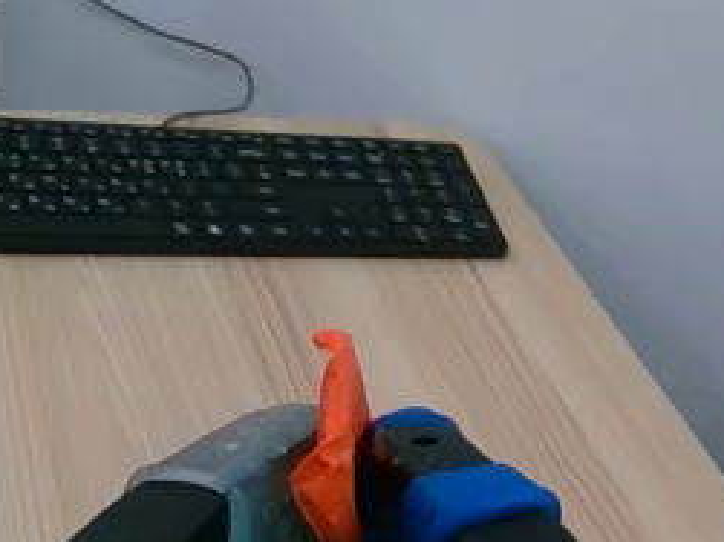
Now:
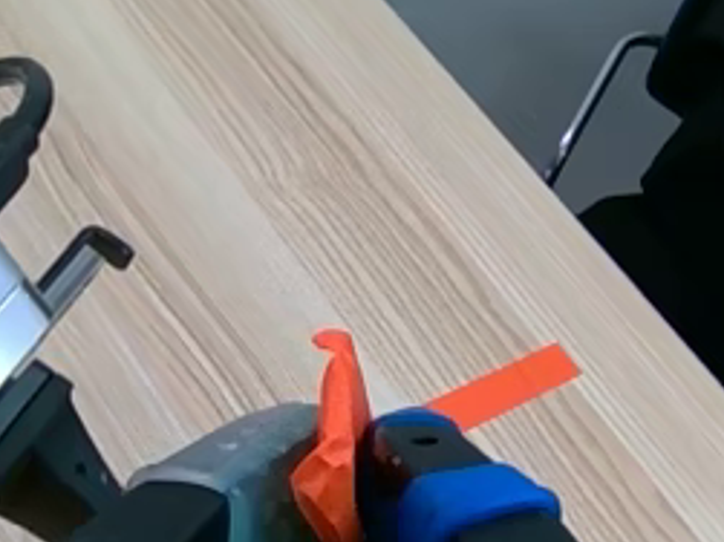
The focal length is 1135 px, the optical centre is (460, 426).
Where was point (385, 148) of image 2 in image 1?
out of view
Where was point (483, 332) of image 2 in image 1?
out of view
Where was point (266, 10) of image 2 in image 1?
[652, 539]
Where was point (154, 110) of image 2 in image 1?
out of view
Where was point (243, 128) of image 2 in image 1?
out of view
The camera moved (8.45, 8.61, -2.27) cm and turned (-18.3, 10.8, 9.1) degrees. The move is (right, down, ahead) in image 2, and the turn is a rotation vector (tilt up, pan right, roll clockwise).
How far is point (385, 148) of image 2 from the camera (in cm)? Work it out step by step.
Match in image 1: out of view, so can't triangulate
Depth by eye ≈ 57.2 cm
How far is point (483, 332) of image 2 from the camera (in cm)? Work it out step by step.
Match in image 1: out of view, so can't triangulate
Depth by eye ≈ 52.7 cm
